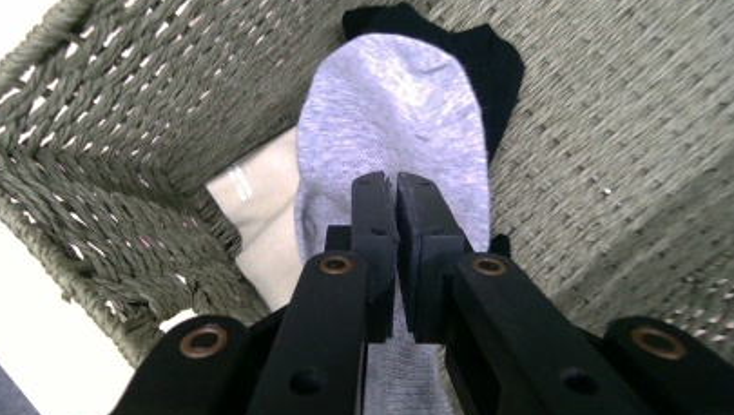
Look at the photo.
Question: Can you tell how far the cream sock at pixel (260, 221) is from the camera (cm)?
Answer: The cream sock at pixel (260, 221) sits about 21.3 cm away.

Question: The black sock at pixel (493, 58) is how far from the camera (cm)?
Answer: Somewhere near 20.6 cm.

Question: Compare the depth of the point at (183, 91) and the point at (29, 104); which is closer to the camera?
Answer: The point at (29, 104) is closer to the camera.

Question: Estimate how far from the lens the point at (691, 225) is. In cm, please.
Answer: Somewhere near 21.2 cm.

